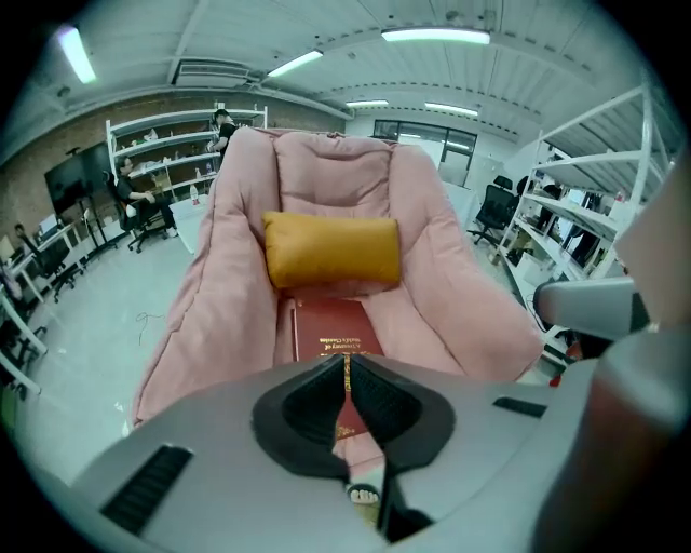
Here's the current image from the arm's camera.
Identify whichever of the spot at pixel (217, 201) and the spot at pixel (389, 229) lies farther from the camera. the spot at pixel (389, 229)
How far does the spot at pixel (256, 233) sit from the spot at pixel (389, 229) in cm? roughly 32.6 cm
Depth comparison between the spot at pixel (355, 242) and the spot at pixel (422, 228): which is farther? the spot at pixel (422, 228)
The spot at pixel (307, 282) to the spot at pixel (217, 201), how far in cm? roughly 26.8 cm
